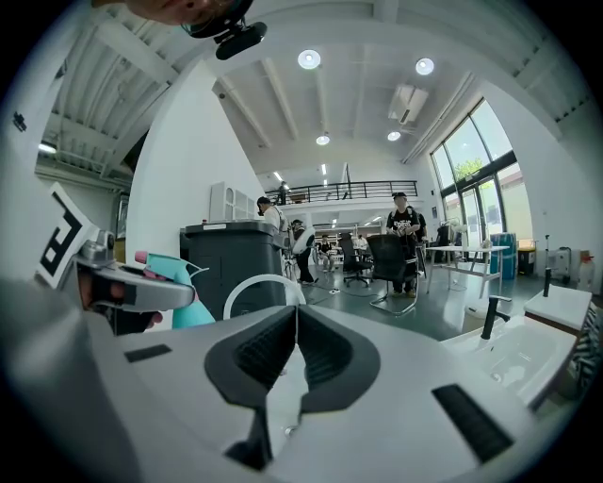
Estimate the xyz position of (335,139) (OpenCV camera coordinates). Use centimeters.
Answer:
(139.8, -402.2, 502.4)

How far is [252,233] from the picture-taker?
2.348 ft

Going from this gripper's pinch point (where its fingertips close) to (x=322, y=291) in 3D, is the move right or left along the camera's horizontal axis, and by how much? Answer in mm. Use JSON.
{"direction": "right", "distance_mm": 392}

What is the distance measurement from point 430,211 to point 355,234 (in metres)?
3.058

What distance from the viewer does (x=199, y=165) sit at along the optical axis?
5.468 feet

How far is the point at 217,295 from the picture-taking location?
26.42 inches

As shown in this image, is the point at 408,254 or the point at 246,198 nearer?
the point at 408,254

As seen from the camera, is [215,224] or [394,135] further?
[394,135]

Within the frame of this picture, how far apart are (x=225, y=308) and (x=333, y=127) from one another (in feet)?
20.693

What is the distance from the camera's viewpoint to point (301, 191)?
5891mm

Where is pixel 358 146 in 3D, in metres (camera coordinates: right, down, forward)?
(2.327, -3.735, 5.005)

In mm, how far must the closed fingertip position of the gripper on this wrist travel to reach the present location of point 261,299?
677

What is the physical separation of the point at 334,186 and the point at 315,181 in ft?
2.766

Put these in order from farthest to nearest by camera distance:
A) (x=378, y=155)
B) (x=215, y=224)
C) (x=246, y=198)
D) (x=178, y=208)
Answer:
(x=378, y=155)
(x=246, y=198)
(x=178, y=208)
(x=215, y=224)

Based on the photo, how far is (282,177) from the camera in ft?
19.207

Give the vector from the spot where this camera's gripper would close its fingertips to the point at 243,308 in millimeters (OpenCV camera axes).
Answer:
(-294, 315, 563)

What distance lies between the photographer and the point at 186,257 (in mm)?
716

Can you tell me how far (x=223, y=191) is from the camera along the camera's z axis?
1.915m

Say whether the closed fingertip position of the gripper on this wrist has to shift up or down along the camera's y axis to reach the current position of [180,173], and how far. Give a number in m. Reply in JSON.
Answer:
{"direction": "up", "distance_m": 0.864}

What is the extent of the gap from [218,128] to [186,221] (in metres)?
1.818

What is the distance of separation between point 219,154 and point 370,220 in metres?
5.780

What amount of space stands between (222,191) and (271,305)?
6.187 ft

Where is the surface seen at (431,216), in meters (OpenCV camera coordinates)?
(4.778, -0.799, 4.112)

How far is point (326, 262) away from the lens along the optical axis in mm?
4262

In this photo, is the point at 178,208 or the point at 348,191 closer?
the point at 178,208

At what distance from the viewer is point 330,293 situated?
7.690 feet

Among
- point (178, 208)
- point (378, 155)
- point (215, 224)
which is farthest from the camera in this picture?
point (378, 155)
